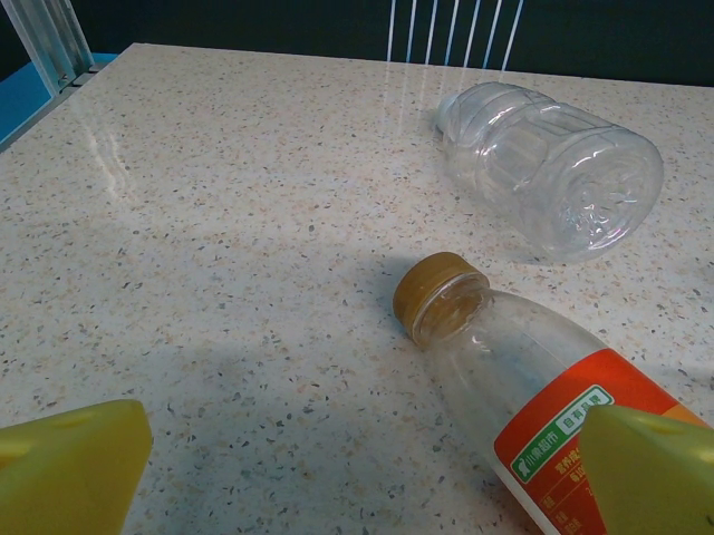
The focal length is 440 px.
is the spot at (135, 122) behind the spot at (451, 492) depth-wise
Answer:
Yes.
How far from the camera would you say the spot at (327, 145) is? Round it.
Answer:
31 cm.
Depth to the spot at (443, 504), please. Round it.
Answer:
15 cm.
